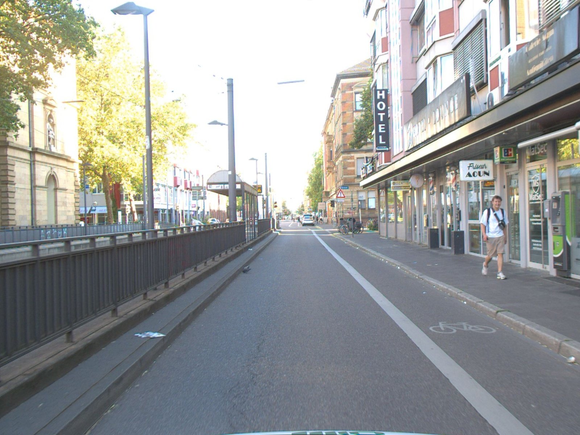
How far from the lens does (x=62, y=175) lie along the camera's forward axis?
1853 inches

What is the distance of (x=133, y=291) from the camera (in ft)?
25.5

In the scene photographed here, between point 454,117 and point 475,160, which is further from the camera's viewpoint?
point 475,160

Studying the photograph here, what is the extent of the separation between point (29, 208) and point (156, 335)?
3892cm

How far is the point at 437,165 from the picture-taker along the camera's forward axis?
22487 millimetres

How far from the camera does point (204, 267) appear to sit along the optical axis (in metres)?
13.8

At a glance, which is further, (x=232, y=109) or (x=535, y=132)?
(x=232, y=109)

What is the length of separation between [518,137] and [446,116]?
339cm

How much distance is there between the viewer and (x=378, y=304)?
33.3 ft

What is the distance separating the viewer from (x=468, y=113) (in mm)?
14871

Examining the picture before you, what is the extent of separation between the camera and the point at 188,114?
62.1 metres

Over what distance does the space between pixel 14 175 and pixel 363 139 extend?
2961cm

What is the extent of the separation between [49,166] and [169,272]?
126ft

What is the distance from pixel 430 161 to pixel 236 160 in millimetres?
7616

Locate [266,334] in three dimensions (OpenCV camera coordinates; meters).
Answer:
(-0.31, 1.46, 7.72)

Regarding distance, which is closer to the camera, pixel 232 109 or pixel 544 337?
pixel 544 337

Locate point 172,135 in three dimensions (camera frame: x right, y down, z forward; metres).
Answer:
(-12.05, -8.02, 60.38)

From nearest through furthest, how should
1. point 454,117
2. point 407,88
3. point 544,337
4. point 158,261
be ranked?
point 544,337 < point 158,261 < point 454,117 < point 407,88

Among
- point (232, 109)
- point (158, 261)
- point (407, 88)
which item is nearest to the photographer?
point (158, 261)

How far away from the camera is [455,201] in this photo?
66.9ft

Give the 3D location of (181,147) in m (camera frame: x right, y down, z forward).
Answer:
(-11.34, -6.94, 61.50)

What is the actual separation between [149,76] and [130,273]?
351 cm

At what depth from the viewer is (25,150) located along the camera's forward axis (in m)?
41.0
